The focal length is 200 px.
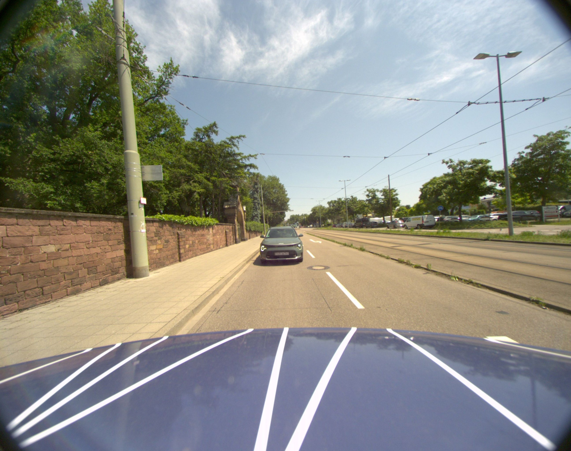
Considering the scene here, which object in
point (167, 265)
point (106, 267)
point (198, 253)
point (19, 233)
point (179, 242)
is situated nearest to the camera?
point (19, 233)

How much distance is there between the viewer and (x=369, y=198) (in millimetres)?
48338

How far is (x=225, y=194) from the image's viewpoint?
71.5 ft

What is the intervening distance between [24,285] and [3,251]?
736mm

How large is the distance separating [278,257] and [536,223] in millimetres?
31059

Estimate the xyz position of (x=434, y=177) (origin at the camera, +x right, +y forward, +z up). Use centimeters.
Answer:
(4284, 5790, 1445)

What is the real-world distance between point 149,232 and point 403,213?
88.9 m

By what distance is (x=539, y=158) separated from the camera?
22485mm

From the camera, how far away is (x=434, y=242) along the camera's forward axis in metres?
13.4

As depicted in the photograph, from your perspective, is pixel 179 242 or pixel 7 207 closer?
pixel 179 242

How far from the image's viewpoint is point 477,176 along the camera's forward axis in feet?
72.3

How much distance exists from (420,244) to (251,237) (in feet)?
64.0

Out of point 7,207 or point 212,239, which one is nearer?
point 212,239

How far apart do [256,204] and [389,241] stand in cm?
3567

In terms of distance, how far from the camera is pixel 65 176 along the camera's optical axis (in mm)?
12392

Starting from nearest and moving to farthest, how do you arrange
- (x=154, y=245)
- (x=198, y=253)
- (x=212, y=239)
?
(x=154, y=245) → (x=198, y=253) → (x=212, y=239)

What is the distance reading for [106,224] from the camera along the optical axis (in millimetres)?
5689

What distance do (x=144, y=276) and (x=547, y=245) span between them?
1573 centimetres

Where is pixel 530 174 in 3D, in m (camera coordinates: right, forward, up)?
(26.63, 21.87, 5.77)

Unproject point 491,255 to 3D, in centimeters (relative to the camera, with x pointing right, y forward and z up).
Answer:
(809, 792, -112)

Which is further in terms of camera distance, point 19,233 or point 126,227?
point 126,227

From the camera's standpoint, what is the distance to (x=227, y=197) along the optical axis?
2394cm

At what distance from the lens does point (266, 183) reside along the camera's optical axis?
58.1 meters
